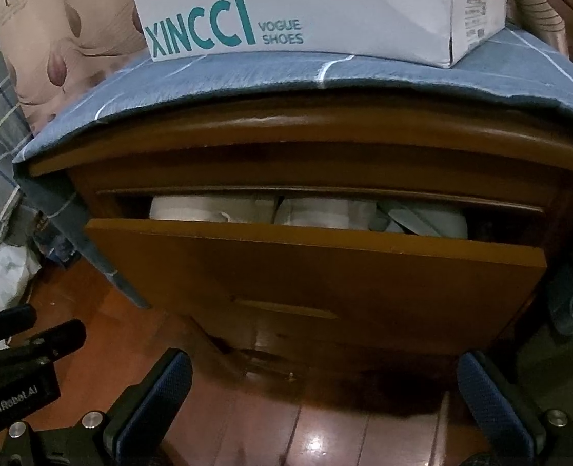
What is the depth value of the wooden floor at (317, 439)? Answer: about 0.42 m
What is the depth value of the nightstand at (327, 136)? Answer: about 0.13 m
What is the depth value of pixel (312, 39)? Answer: about 0.15 m
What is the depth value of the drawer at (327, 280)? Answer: about 0.21 m
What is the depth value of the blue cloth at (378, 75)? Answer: about 0.10 m
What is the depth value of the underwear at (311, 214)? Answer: about 0.22 m
